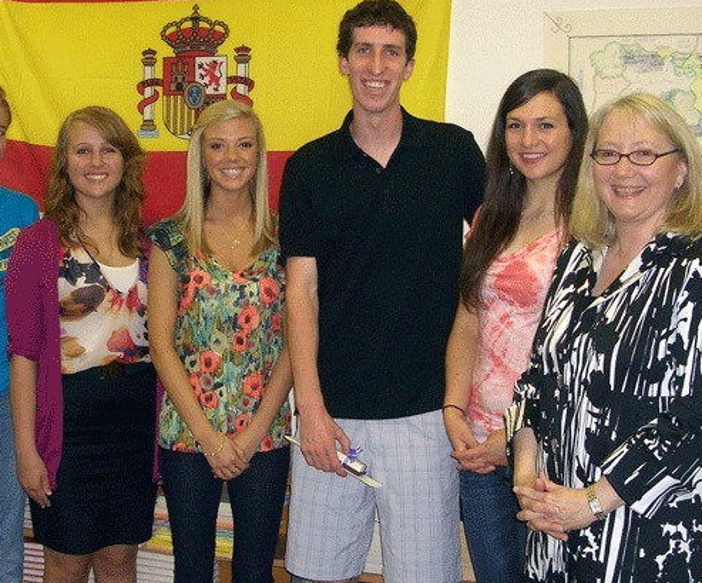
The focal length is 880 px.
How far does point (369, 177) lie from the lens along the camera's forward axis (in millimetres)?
2127

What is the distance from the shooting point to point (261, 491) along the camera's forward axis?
2199 millimetres

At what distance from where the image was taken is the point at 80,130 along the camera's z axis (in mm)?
2268

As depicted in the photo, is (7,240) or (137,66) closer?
(7,240)

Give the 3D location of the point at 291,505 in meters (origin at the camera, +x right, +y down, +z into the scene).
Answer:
(-0.15, 0.54, 2.21)

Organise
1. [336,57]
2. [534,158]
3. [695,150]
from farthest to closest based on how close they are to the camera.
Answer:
1. [336,57]
2. [534,158]
3. [695,150]

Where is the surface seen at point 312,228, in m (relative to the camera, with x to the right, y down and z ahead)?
(-0.09, -0.15, 2.14)

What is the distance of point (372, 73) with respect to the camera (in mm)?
2089

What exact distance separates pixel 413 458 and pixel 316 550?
338mm

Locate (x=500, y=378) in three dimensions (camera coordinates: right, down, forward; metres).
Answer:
(0.33, 0.19, 1.98)

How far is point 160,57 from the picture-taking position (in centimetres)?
310

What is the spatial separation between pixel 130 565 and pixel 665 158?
1686mm

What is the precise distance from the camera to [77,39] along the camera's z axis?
314cm

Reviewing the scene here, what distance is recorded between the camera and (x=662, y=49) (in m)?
2.74

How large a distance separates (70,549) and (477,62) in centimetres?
193

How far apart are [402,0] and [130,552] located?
187cm

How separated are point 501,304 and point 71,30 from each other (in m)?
2.02

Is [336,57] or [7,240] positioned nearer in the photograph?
[7,240]

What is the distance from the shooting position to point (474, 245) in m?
2.05

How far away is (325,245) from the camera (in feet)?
7.04

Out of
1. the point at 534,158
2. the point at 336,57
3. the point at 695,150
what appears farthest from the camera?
the point at 336,57

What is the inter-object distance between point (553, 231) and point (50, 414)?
1.32 m

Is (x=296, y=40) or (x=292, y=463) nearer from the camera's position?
(x=292, y=463)
